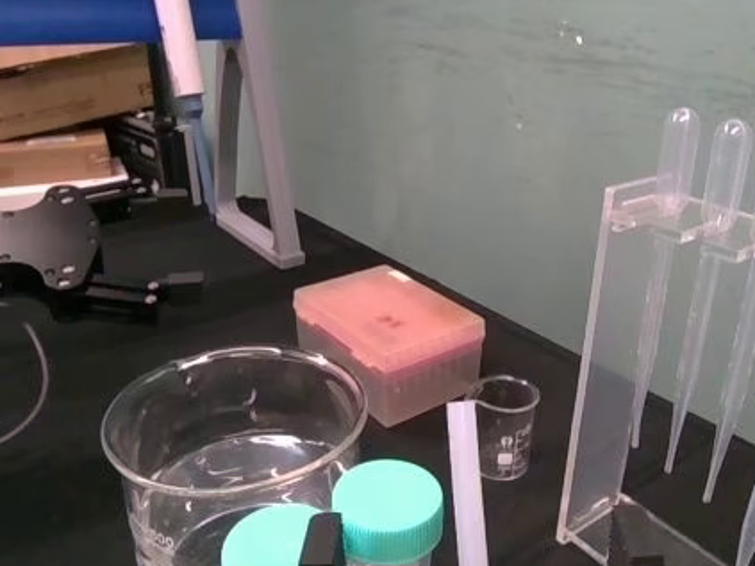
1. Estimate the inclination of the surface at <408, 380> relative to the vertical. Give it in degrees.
roughly 4°
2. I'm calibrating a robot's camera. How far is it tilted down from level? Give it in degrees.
roughly 25°
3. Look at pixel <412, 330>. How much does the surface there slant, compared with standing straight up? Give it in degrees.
roughly 87°
